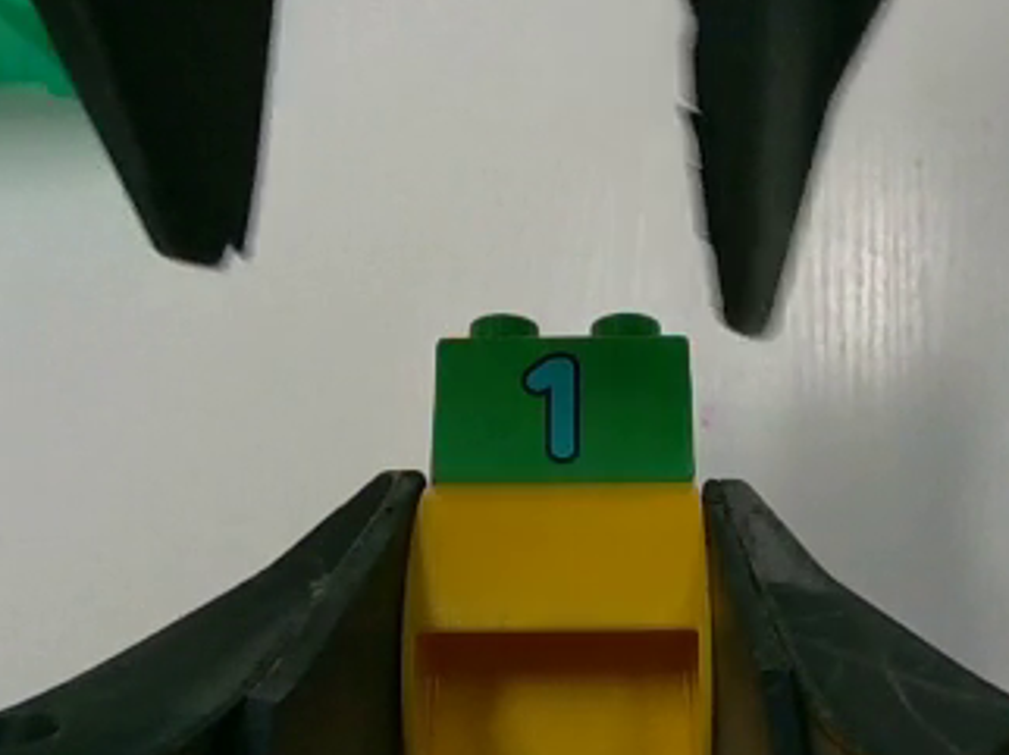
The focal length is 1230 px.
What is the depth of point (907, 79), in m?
0.403
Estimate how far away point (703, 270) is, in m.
0.396
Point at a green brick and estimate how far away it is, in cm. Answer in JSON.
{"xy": [518, 411], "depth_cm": 14.7}
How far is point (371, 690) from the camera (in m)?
0.117
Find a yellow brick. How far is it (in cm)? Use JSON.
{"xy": [559, 599], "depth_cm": 12.9}
